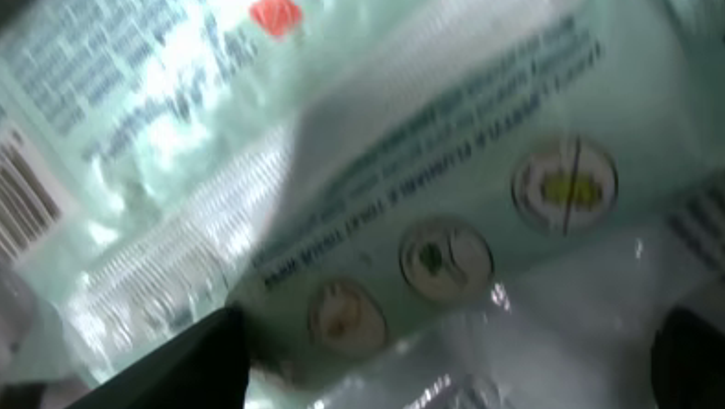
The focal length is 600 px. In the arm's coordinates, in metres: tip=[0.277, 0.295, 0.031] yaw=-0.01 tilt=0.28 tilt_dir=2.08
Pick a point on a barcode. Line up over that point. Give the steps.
Barcode: at (6, 203)
Going straight down, the gripper lands at: (440, 343)
Gap right in the image ≈ -0.065 m
Gap up in the image ≈ 0.022 m
Image right, in the arm's axes = (cos(yaw), sin(yaw)) = (cos(-0.01), sin(-0.01)) = (1.000, -0.010)
Image up, in the arm's axes = (-sin(yaw), cos(yaw)) = (0.010, 1.000)
Move = gap right × image right + gap up × image up = -0.065 × (1.000, -0.010) + 0.022 × (0.010, 1.000) = (-0.065, 0.023) m
Goal = tip + move = (0.277, 0.295) + (-0.065, 0.023) = (0.212, 0.318) m
Distance to move = √((-0.065)² + 0.023²) = 0.069 m
Lined up before moving (within 0.02 m)? 0.069 ≥ 0.02, so no
